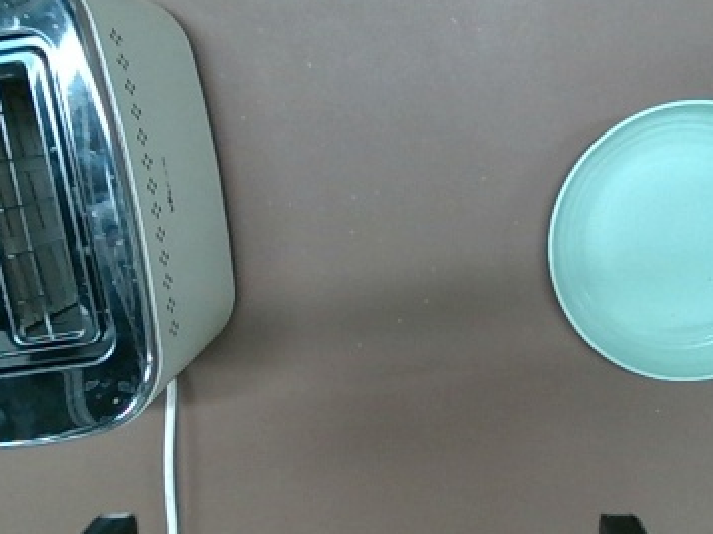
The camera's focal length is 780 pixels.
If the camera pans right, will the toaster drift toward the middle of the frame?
No

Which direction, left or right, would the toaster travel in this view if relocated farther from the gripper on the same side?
Left

